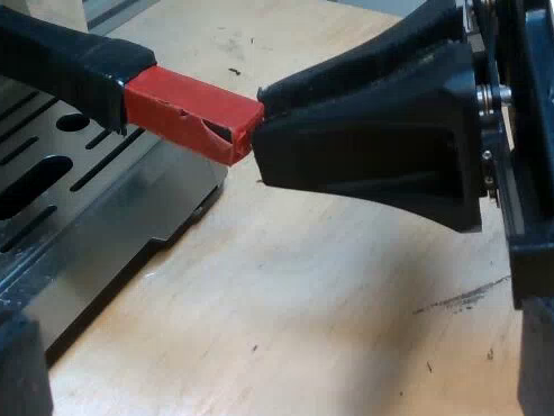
Input: At what distance from the camera does point [147, 150] appear? A rough figure will do.
Output: 372 mm
Input: camera to point [176, 32] distance pls
A rough figure will do.
Output: 606 mm
Input: What depth would a depth sensor at the camera report for point [266, 377]? A rough figure will do.
Output: 328 mm
